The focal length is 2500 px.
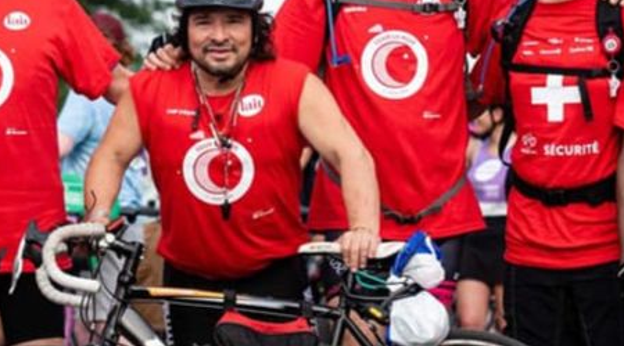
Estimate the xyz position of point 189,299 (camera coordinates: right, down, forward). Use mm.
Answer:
(-366, 378, 7430)

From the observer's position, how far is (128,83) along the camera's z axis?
26.1 ft

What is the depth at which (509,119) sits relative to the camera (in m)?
8.14

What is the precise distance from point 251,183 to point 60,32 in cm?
80

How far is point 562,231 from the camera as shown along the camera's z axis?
25.8 ft

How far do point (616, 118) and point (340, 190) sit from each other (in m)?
0.89

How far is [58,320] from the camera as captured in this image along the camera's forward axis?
7.90m

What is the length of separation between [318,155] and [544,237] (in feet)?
2.48

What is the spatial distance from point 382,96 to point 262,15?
53 cm

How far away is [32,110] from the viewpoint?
7822 mm

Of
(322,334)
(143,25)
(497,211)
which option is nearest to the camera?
(322,334)

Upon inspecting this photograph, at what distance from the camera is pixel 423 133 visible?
7.95 meters

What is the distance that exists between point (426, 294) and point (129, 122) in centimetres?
111

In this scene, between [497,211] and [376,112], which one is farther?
[497,211]

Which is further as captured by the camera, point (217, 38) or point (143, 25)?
point (143, 25)

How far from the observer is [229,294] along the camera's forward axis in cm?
744

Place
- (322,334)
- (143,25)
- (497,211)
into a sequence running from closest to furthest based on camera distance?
(322,334), (497,211), (143,25)

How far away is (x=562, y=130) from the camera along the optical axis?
7.86m

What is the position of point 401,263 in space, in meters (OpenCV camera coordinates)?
(0.26, 0.27, 7.41)

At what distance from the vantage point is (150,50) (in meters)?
7.88

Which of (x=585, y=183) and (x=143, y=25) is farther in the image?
(x=143, y=25)

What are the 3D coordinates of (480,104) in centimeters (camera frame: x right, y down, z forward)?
(55, -22, 819)

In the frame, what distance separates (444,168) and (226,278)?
79cm
